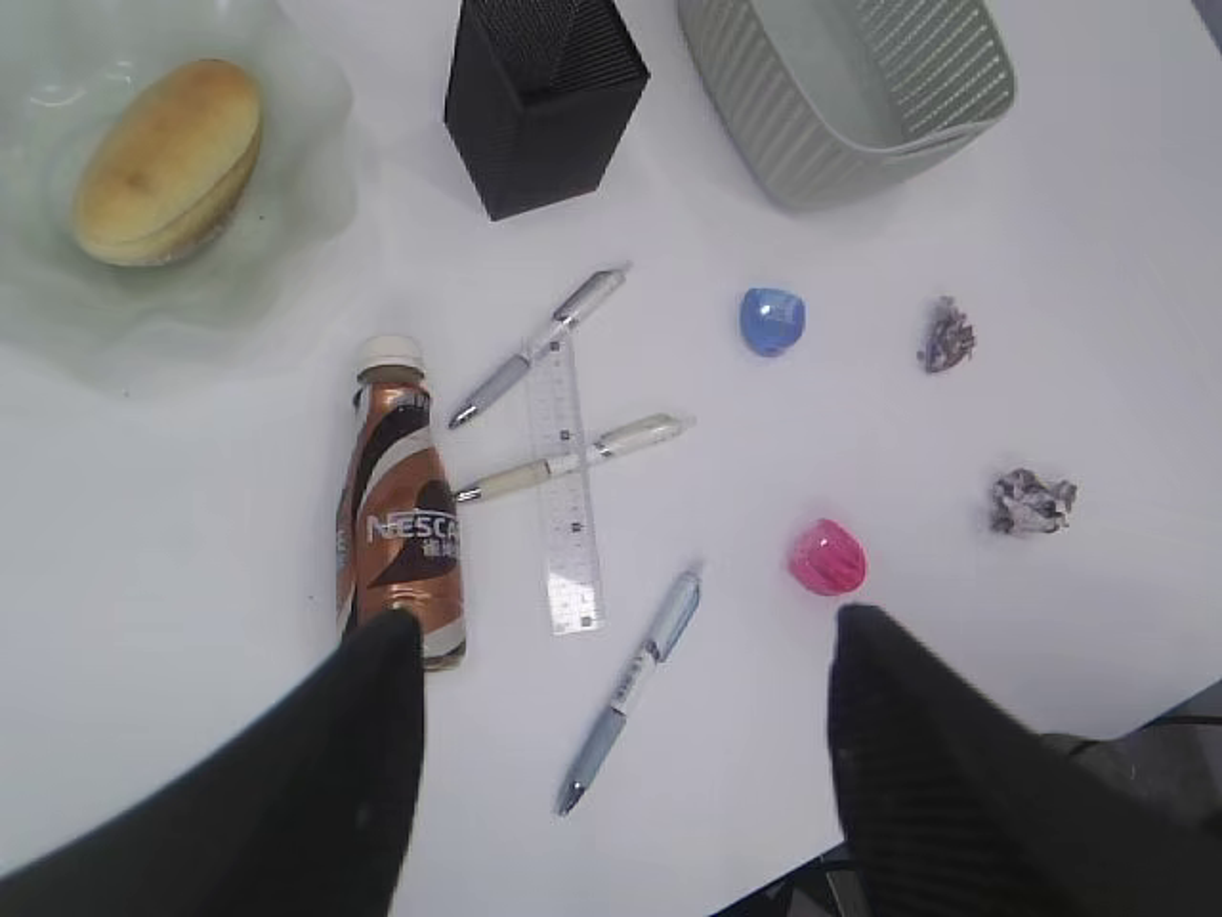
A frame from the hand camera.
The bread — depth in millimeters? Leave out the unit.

433

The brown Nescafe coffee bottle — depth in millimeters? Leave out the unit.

424

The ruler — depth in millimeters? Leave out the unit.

498

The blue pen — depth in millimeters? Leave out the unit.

500

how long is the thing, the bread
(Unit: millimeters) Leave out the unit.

116

